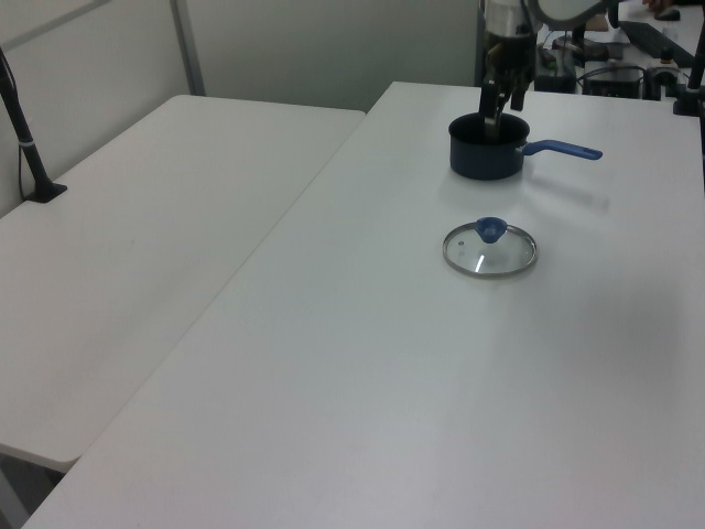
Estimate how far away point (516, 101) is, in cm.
117.3
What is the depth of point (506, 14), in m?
0.992
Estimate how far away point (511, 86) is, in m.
1.080
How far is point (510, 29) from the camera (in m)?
1.004
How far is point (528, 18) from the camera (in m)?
0.991
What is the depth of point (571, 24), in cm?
88.8
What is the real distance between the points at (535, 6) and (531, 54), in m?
0.166
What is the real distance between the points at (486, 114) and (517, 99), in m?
0.119
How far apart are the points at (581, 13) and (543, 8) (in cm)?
4.8
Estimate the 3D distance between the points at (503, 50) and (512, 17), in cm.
5.8
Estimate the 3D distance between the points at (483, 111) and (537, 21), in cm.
15.6
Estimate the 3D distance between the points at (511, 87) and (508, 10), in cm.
13.2
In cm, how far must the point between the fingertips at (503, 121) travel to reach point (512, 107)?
4.4
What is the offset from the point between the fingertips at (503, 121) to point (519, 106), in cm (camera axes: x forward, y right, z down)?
1.5, 3.0, -3.0
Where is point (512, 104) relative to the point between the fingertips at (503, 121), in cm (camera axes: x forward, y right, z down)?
2.1, 2.0, -3.5
